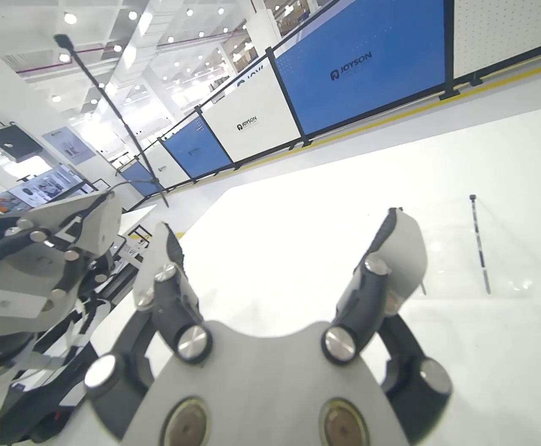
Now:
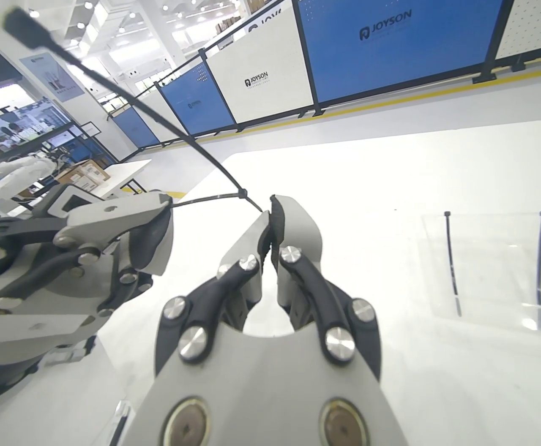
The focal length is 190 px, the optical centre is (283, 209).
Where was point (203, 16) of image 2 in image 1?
[197, 80]
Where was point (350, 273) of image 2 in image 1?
[334, 275]
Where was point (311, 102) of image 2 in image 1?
[298, 135]
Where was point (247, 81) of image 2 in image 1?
[239, 126]
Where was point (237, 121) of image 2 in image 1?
[234, 160]
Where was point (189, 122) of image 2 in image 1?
[190, 167]
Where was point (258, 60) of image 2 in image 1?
[247, 107]
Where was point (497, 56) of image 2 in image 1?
[454, 76]
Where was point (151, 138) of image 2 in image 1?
[156, 186]
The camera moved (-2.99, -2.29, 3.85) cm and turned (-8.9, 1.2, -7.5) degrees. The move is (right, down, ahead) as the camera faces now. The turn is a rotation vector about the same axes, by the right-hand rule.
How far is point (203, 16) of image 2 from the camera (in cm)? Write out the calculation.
Same point in image 1: (197, 80)
Lens distortion: small
With the camera's turn undone = (197, 80) rotated by (8.9, -1.2, 7.5) degrees = (202, 17)
Disparity in x = 202 - 203 = -1 px, too small to triangulate
Estimated depth ≈ 350.9 cm
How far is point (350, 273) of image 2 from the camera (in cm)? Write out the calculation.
Same point in image 1: (334, 275)
Lens distortion: small
With the camera's turn undone = (334, 275) rotated by (8.9, -1.2, 7.5) degrees = (321, 249)
Disparity in x = 321 - 350 = -29 px
Pixels from centre = 321 - 283 = 38 px
Depth = (focal length × move right - pixels from centre × move ahead) / disparity = (190 × (-2.99) - 38 × 3.85) / (-29) = (-568.1 - 146.3) / (-29) = -714.4 / (-29) = 24.6 cm
